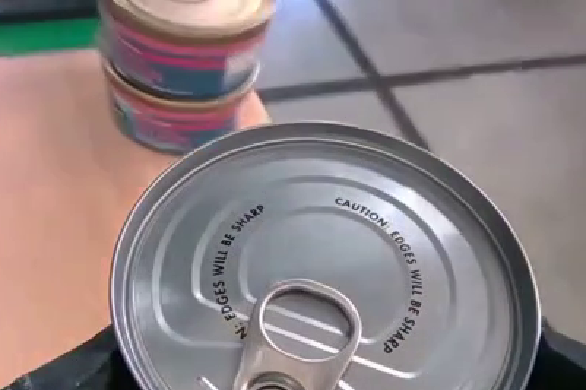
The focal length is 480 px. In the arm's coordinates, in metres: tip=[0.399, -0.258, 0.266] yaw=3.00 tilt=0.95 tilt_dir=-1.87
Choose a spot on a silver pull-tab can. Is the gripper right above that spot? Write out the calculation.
Silver pull-tab can: pixel (325, 292)
Going straight down, the gripper lands at: (332, 344)
Gap right in the image ~ -0.007 m
Gap up in the image ~ 0.001 m
Image right, in the arm's axes = (cos(yaw), sin(yaw)) = (cos(3.00), sin(3.00)) = (-0.990, 0.141)
Image up, in the arm's axes = (-sin(yaw), cos(yaw)) = (-0.141, -0.990)
Move = gap right * image right + gap up * image up = -0.007 * (-0.990, 0.141) + 0.001 * (-0.141, -0.990) = (0.007, -0.002) m
Goal = tip + move = (0.399, -0.258) + (0.007, -0.002) = (0.406, -0.260) m
Distance to move = sqrt(0.007**2 + (-0.002)**2) = 0.007 m
Lined up (within 0.02 m)? 0.007 < 0.02, so yes
